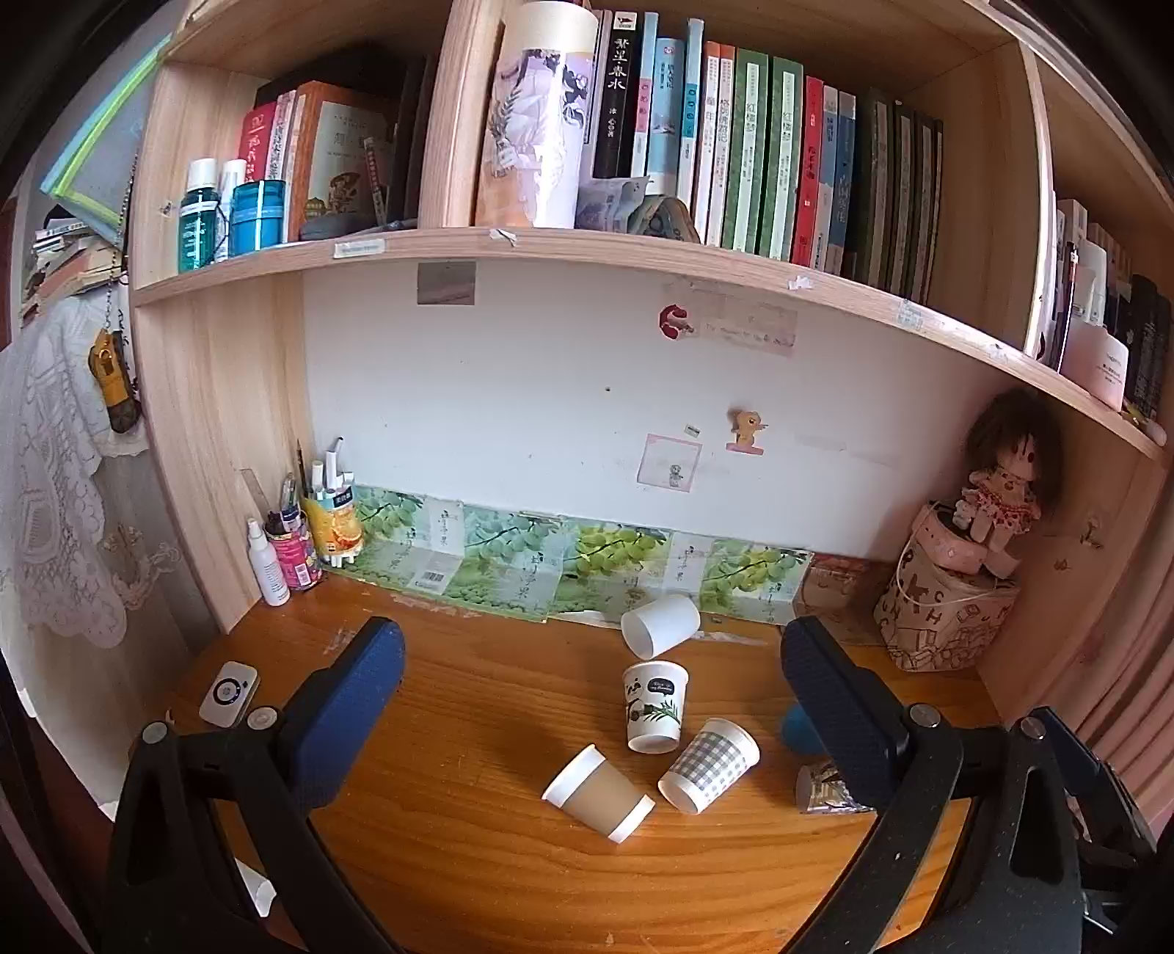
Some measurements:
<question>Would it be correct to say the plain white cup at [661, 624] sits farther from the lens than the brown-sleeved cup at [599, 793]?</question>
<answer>Yes.</answer>
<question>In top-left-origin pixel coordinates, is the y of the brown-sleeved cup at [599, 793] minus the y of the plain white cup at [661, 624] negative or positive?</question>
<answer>Positive.</answer>
